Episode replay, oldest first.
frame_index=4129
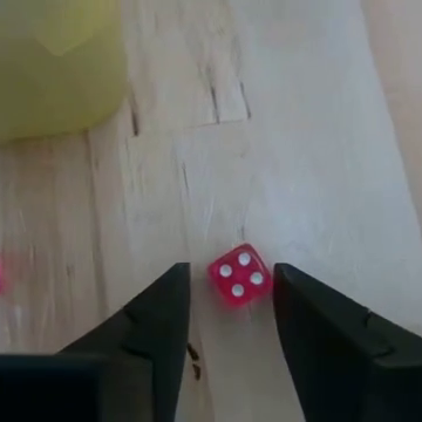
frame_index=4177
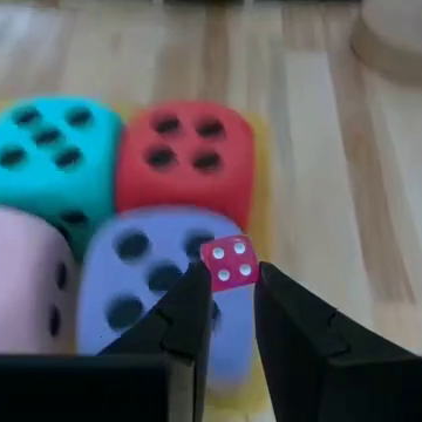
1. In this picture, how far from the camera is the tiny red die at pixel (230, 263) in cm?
roughly 10.3 centimeters
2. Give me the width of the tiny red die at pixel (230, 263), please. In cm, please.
roughly 1.3 centimeters
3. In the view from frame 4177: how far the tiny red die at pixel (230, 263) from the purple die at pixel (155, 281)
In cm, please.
roughly 7.8 centimeters
